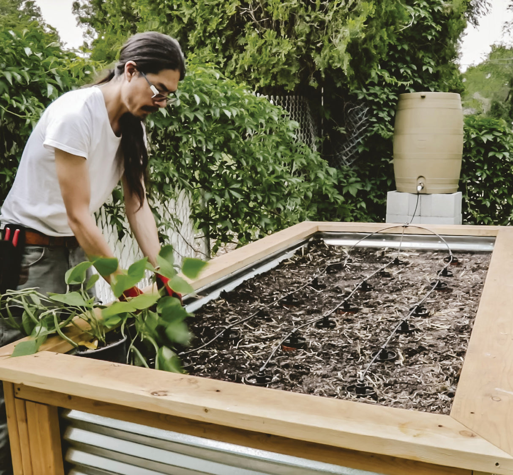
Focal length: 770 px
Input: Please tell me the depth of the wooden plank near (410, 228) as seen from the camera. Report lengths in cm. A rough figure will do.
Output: I'd say 423 cm.
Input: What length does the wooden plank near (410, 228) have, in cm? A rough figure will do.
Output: Roughly 101 cm.
